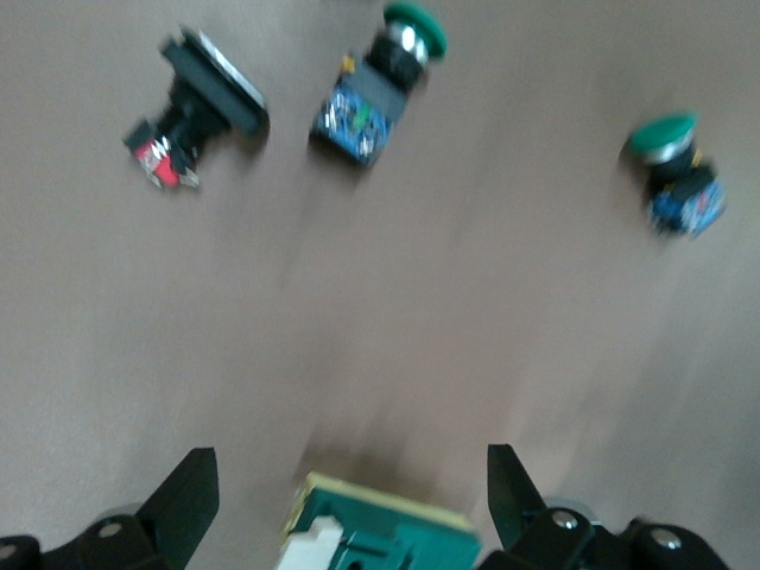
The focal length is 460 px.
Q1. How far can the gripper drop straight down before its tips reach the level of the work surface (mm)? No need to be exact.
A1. 109 mm.

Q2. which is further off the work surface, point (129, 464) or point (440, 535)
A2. Point (440, 535).

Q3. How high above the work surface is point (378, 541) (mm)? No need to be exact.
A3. 44 mm.

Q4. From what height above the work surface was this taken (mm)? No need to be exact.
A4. 257 mm.

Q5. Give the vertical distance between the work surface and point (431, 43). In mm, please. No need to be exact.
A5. 31 mm.

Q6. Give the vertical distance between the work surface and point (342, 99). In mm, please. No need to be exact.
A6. 29 mm.

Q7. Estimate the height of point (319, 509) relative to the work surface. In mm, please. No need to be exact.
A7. 26 mm.

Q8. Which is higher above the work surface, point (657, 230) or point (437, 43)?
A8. Point (437, 43).

